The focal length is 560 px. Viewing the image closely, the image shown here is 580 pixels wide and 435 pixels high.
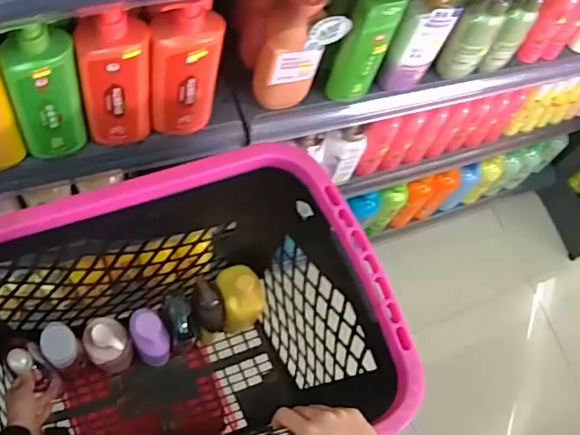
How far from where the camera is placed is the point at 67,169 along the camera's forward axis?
803 mm

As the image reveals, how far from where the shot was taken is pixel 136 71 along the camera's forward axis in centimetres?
62.3

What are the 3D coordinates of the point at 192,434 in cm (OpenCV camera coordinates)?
(-17.8, 40.1, 94.8)

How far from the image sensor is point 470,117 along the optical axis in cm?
115.7

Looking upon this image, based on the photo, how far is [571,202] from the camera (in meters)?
1.742

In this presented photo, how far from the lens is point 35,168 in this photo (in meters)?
0.768

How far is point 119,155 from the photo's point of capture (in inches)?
31.97

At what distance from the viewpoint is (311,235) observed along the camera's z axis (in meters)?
0.737

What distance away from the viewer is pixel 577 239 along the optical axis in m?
1.768

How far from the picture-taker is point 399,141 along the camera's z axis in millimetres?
1132
